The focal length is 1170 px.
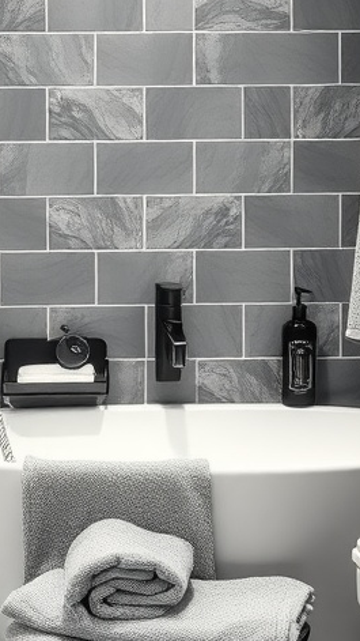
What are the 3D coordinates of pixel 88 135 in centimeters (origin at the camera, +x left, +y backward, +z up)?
(27, -346, 55)

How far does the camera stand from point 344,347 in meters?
3.60

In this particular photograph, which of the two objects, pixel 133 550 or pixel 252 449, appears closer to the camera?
pixel 133 550

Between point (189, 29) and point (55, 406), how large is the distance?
1184mm

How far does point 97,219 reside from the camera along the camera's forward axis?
349 centimetres

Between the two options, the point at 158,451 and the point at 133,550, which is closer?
the point at 133,550

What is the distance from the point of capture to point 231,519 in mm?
2769

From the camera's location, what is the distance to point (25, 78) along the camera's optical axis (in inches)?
135

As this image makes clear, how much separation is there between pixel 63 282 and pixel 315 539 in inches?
45.1

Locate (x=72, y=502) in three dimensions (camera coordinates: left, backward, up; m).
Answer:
(0.25, -2.75, -0.41)

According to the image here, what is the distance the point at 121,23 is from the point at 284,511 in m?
1.53

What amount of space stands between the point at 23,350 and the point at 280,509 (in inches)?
41.0

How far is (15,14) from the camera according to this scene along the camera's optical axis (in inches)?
134

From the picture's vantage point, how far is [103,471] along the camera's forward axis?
9.10 ft

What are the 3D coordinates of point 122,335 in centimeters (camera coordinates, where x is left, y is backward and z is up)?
(17, -353, -4)

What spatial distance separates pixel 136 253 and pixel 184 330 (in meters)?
0.27

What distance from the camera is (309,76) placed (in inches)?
137

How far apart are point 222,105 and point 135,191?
367mm

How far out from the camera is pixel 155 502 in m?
2.75

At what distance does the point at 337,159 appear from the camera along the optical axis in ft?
11.6

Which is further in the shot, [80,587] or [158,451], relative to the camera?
[158,451]
